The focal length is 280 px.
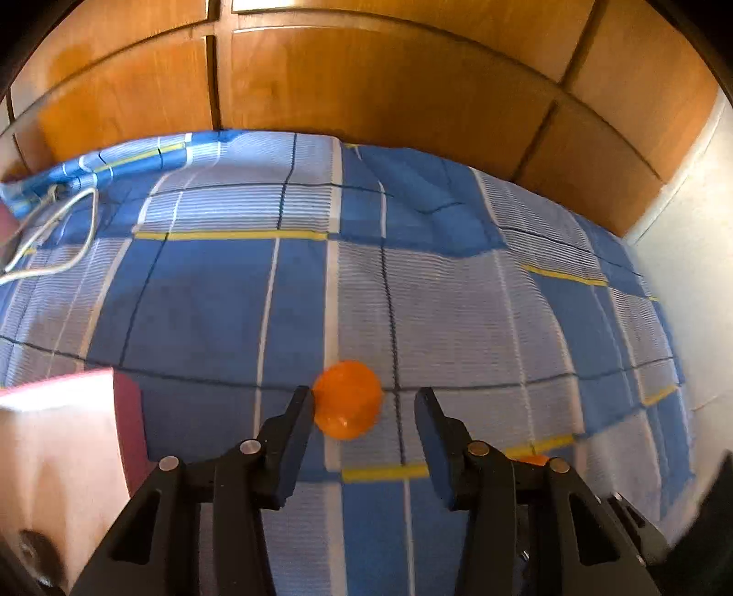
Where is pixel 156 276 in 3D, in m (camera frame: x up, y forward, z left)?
(0.030, 0.157, 0.145)

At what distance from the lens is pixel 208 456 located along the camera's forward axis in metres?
0.117

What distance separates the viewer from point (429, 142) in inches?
10.90

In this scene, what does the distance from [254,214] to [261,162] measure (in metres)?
0.071

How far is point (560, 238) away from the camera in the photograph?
0.261 m

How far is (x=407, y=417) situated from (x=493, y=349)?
8.0cm

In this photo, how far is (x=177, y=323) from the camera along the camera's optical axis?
0.147 metres

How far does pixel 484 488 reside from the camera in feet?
0.192

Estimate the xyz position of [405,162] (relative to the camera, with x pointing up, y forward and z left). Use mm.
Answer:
(155, 247, -41)

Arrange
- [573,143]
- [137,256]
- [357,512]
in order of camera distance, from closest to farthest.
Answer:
[357,512], [137,256], [573,143]

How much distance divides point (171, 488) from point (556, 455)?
0.698ft

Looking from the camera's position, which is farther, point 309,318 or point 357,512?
point 309,318

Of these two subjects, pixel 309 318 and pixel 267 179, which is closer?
pixel 309 318

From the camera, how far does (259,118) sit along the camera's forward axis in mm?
233

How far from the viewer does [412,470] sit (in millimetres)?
134

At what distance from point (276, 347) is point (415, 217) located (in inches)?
5.89

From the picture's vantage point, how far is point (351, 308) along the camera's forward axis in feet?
0.575
